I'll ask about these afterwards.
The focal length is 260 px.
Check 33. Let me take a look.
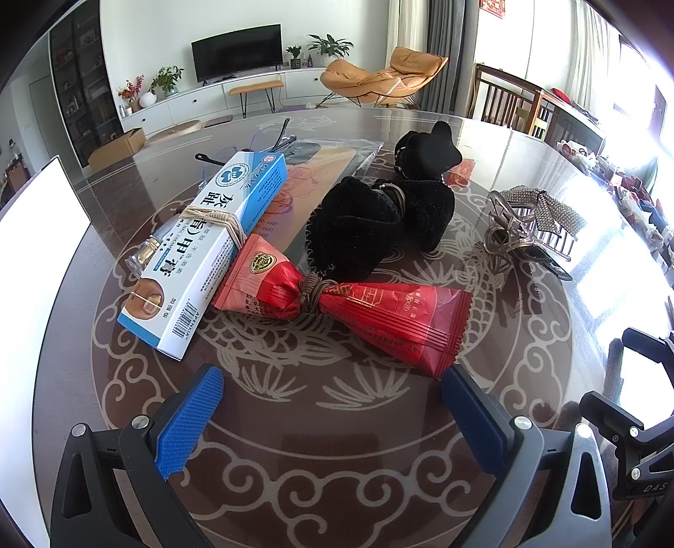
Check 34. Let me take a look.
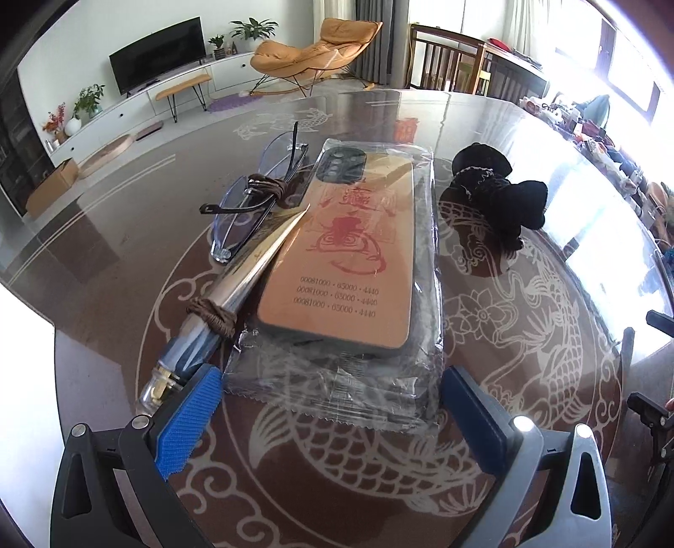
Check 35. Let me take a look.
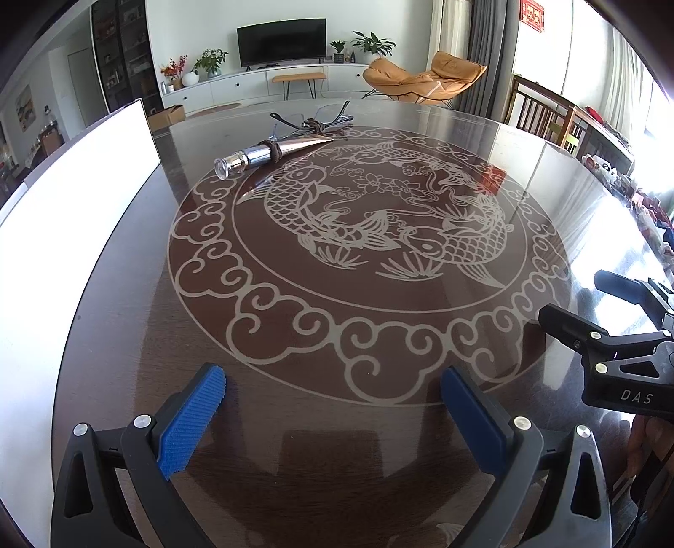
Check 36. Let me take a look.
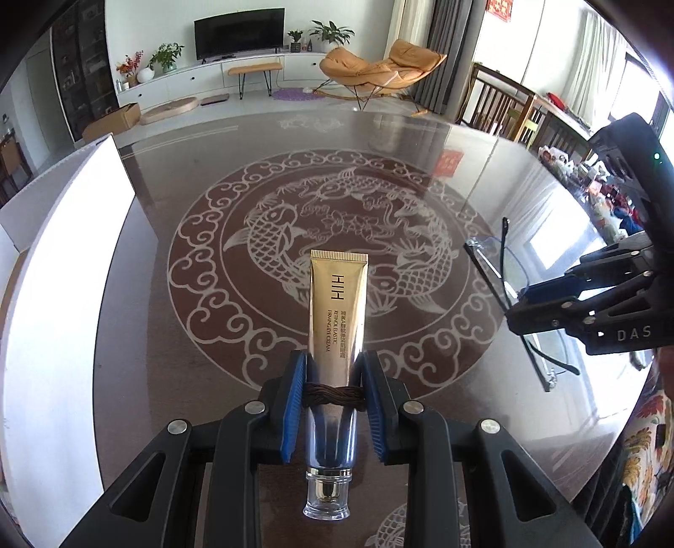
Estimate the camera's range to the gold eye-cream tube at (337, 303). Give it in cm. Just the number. 12.2
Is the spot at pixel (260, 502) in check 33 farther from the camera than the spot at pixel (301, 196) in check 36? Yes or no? No.
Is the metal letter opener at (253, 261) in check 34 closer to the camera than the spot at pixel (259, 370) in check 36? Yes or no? Yes.
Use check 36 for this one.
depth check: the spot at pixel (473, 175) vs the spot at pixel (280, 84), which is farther spot at pixel (280, 84)
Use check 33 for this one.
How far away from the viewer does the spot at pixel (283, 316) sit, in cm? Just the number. 12.9
